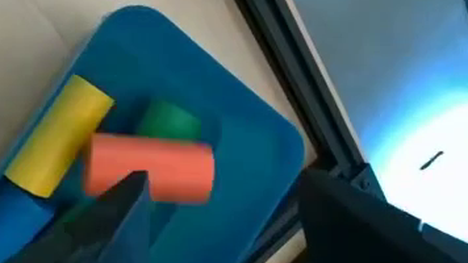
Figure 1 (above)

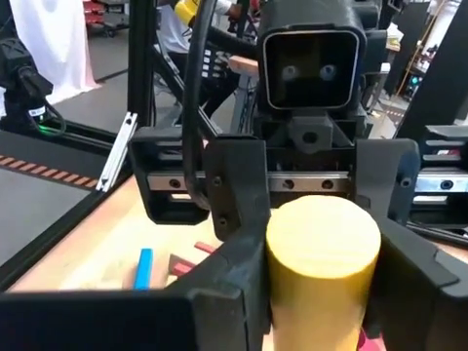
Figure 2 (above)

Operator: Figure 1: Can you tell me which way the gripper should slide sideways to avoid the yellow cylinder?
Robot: right
